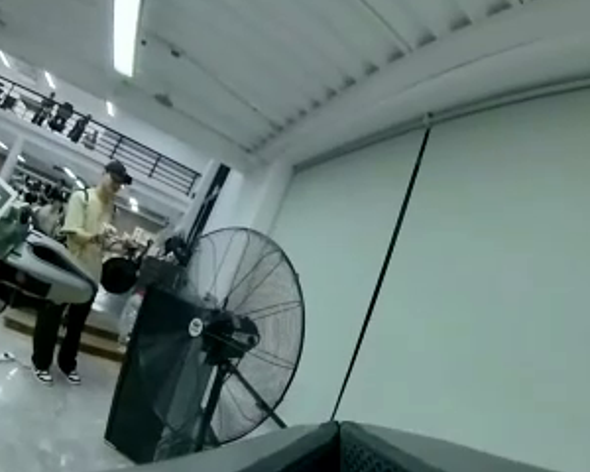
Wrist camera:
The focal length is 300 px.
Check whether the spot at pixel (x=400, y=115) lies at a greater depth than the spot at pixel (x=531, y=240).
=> Yes.
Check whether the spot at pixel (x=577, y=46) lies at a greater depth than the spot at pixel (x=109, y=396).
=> No.
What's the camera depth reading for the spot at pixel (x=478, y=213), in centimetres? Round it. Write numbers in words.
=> One hundred sixteen centimetres.
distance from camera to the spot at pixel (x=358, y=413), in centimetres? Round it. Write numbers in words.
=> One hundred twenty-one centimetres.
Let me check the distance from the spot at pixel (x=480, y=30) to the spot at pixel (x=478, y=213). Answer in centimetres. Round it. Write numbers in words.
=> Ninety-nine centimetres.
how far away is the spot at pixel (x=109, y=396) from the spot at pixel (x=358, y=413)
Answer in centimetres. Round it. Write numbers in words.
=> Two hundred four centimetres.
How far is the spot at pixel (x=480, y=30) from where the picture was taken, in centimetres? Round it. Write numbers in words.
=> One hundred twenty-four centimetres.
